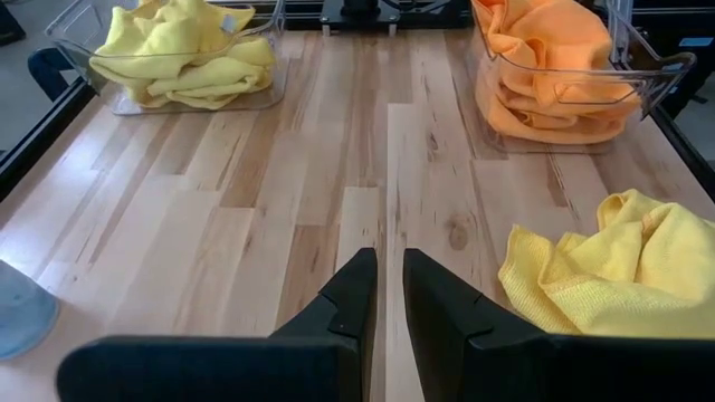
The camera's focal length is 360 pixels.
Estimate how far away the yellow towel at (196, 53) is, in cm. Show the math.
Real size ≈ 19.2 cm
Endpoints: (98, 51), (273, 56)
Size in the image = √((273 - 98)² + (56 - 51)²) = 175 px
Depth = focal length · real size / size in the image = 360 · 19.2 / 175 = 39.5 cm
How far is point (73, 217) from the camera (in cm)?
36.5
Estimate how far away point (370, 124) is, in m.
0.443
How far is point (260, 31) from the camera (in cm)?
43.9
